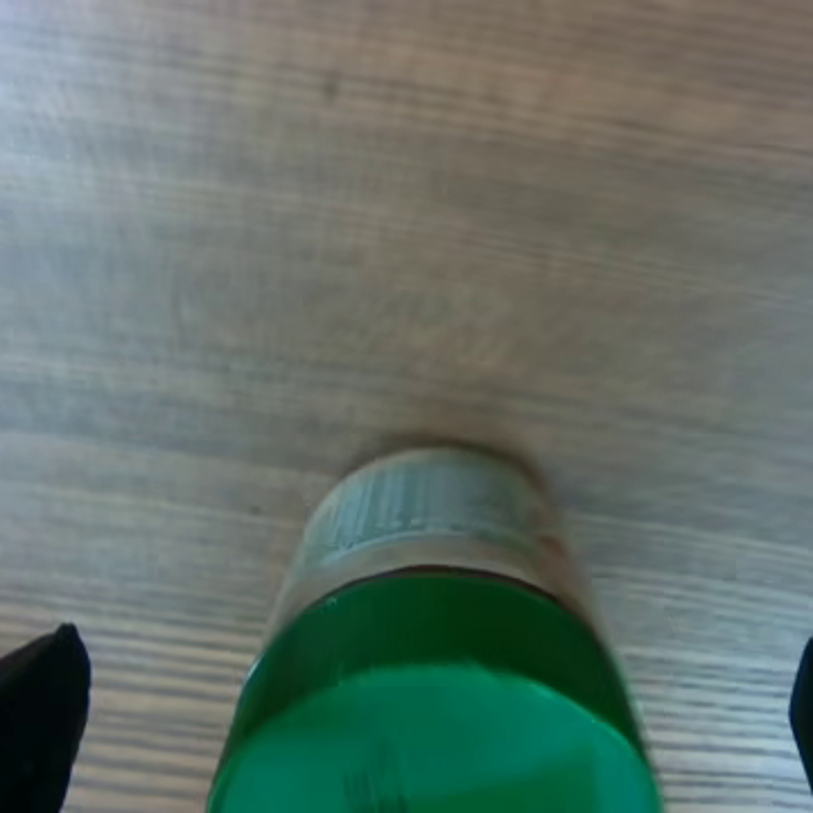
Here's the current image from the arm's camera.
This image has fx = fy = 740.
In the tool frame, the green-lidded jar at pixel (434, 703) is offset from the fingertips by 0.0 centimetres left, 0.1 centimetres down and 0.4 centimetres back.
